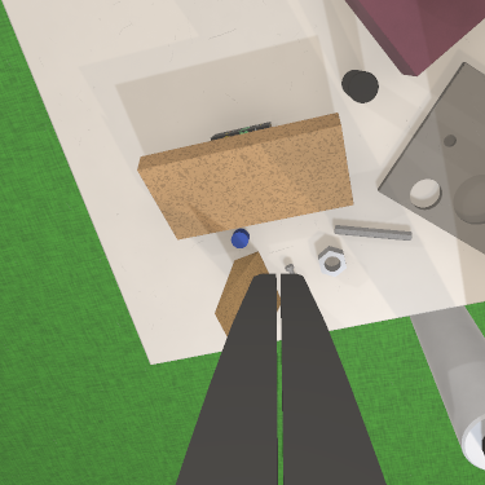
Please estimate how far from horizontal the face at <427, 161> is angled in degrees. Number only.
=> 0
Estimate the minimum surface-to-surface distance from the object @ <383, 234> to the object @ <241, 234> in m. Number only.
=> 0.086
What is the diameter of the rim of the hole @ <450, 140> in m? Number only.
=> 0.011
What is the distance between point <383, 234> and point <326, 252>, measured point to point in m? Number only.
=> 0.059
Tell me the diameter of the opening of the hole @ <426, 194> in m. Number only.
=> 0.030
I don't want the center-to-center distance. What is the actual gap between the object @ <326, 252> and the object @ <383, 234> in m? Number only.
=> 0.015
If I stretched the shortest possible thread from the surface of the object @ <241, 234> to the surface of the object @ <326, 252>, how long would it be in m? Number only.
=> 0.072
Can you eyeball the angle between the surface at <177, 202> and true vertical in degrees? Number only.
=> 63
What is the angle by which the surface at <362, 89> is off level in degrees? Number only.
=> 0
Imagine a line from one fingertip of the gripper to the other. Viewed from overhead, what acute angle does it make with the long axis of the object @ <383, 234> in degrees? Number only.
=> 5
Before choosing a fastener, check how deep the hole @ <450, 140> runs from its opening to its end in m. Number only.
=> 0.006
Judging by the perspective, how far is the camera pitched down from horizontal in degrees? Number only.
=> 68
